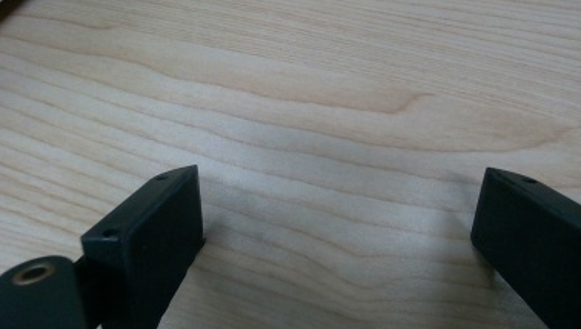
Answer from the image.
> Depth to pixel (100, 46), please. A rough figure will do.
It's roughly 143mm from the lens.
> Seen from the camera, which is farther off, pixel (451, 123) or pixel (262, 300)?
My answer is pixel (451, 123).
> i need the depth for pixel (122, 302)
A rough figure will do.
Estimated at 62mm.
